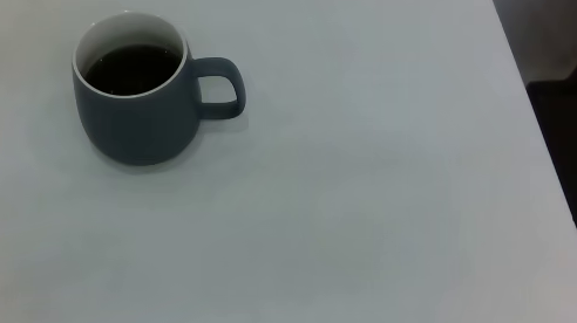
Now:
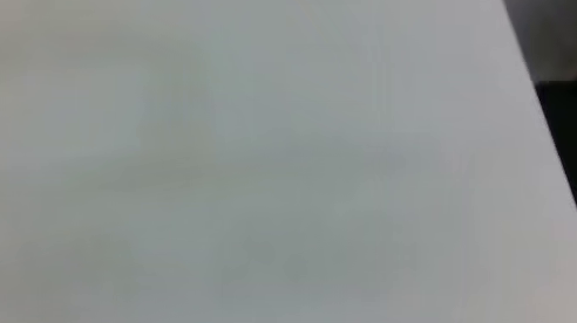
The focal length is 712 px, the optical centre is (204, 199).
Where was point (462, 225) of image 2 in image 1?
[457, 232]
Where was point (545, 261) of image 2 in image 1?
[541, 267]
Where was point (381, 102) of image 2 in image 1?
[374, 109]
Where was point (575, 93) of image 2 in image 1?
[567, 93]
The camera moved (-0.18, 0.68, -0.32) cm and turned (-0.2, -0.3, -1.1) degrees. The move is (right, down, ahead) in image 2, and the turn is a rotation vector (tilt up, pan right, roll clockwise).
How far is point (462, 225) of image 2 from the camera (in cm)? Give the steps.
Same point in image 1: (457, 232)
Lens distortion: small
Corrected for the turn = (457, 232) rotated by (0.2, 0.3, 1.1) degrees = (461, 234)
Disparity in y = 234 − 225 = 9 px, too small to triangulate
Depth by eye ≈ 54.0 cm
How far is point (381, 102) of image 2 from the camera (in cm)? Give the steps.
Same point in image 1: (374, 109)
Lens distortion: small
Corrected for the turn = (374, 109) rotated by (0.2, 0.3, 1.1) degrees = (380, 110)
Disparity in y = 110 − 102 = 8 px, too small to triangulate
Depth by eye ≈ 59.8 cm
